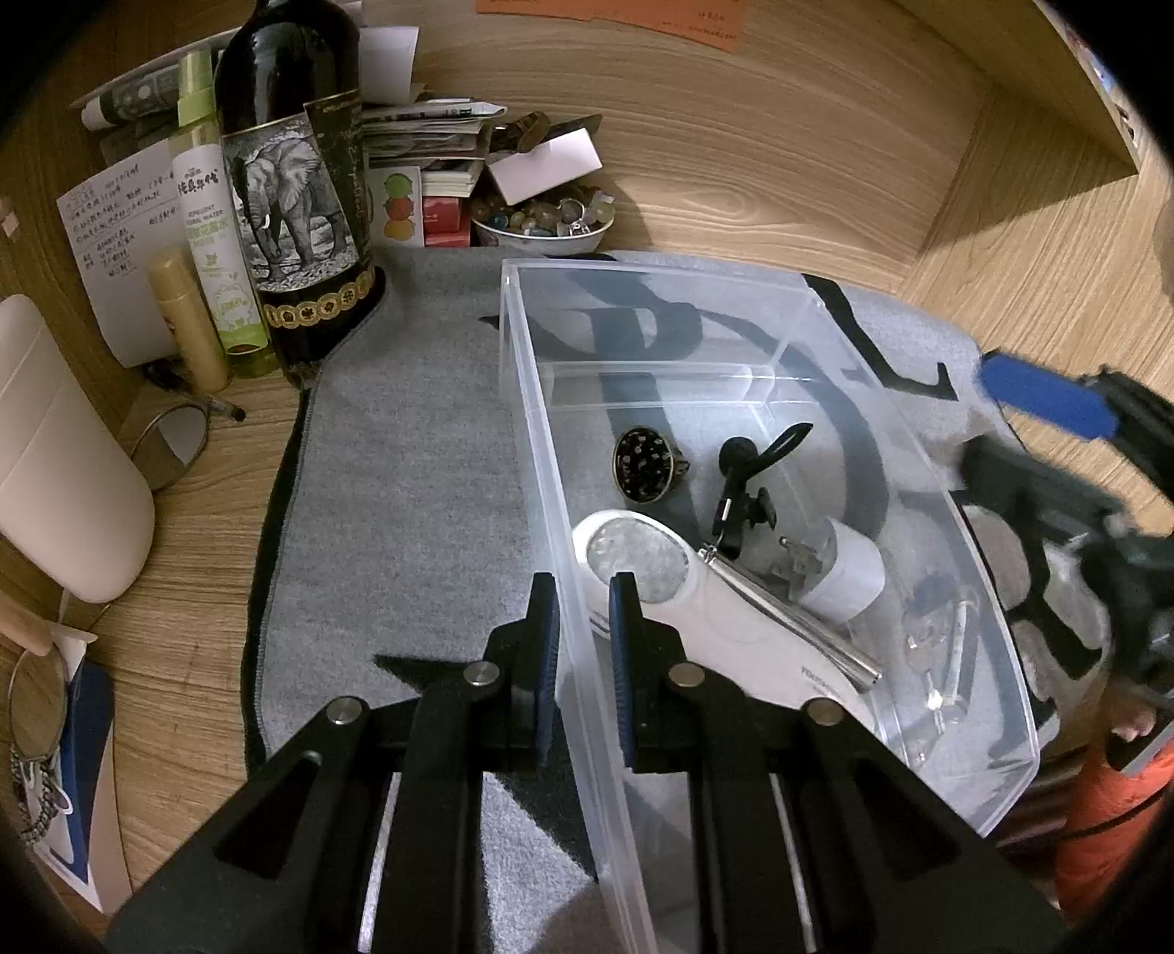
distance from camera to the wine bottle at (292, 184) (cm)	12.9
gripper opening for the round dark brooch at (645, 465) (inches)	1.2
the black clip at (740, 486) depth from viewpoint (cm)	19.4
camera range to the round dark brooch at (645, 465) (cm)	19.5
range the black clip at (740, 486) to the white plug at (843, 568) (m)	0.060
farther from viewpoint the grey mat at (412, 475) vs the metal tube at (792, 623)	grey mat
